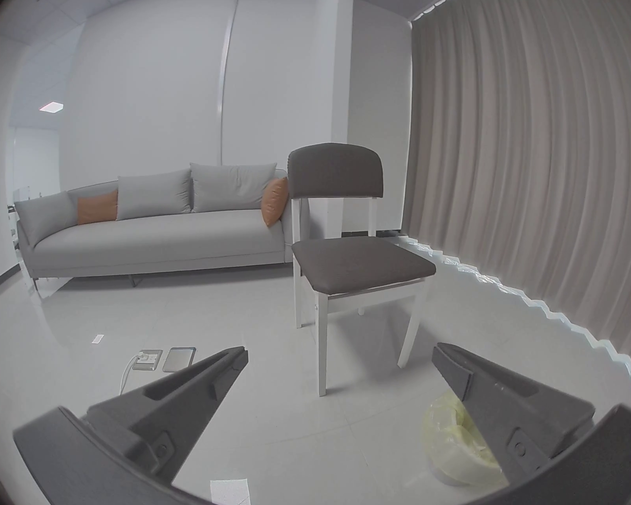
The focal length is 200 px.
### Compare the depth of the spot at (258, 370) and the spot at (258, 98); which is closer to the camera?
spot at (258, 370)

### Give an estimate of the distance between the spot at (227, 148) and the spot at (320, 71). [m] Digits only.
1.03

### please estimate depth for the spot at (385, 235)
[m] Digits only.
2.36

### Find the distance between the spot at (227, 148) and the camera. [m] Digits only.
1.67

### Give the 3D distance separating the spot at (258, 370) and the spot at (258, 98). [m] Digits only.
2.06

